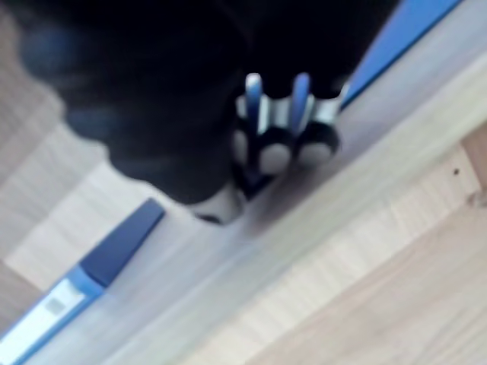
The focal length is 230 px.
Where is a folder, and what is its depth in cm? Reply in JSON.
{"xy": [114, 244], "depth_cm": 25.4}
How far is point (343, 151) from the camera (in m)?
0.112
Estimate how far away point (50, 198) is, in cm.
42.6
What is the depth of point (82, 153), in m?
0.403
